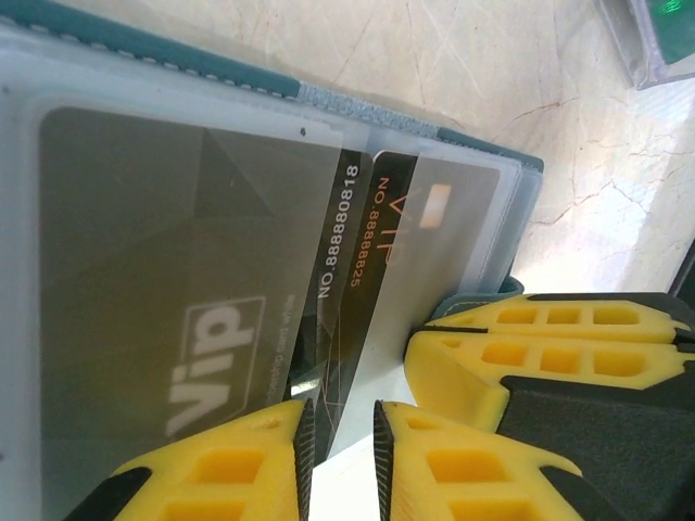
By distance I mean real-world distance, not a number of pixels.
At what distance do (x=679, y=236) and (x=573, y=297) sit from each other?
1.007ft

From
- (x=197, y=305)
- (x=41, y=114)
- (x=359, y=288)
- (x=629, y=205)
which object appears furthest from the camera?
(x=629, y=205)

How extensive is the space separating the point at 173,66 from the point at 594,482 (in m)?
0.106

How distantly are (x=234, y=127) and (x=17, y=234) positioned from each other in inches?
1.19

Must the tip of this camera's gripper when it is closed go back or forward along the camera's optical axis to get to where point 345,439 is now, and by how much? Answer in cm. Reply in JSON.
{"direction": "forward", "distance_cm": 2.5}

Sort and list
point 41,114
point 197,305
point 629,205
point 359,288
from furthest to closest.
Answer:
point 629,205 → point 359,288 → point 197,305 → point 41,114

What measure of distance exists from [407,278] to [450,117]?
42mm

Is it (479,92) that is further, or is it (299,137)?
(479,92)

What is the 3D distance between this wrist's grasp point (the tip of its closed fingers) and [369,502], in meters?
0.098

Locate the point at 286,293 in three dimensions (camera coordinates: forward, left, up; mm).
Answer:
(80, 10, -6)

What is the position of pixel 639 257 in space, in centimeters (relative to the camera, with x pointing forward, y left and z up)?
(28.9, -20.4, 0.3)

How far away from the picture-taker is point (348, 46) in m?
0.082

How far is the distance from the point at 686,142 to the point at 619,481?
257 mm

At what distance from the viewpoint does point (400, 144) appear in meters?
0.087

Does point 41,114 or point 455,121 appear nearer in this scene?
point 41,114

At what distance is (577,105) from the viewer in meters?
0.149

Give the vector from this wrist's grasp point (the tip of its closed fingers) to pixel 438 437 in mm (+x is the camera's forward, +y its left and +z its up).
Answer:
(-22, -15, 6)

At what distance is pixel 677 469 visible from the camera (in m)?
0.076

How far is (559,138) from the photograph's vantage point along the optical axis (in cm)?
15.0

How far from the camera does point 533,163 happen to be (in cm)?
13.6

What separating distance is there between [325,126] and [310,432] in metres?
0.061

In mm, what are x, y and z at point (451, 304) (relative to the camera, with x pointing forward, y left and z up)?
(126, -33, -13)

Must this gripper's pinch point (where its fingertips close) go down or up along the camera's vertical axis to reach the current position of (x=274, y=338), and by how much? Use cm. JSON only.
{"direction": "up", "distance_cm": 2.0}

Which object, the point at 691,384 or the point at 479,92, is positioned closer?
the point at 691,384

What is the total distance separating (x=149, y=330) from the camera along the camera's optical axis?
2.52 inches

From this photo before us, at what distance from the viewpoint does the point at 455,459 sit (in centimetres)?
7.0

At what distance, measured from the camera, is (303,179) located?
0.073m
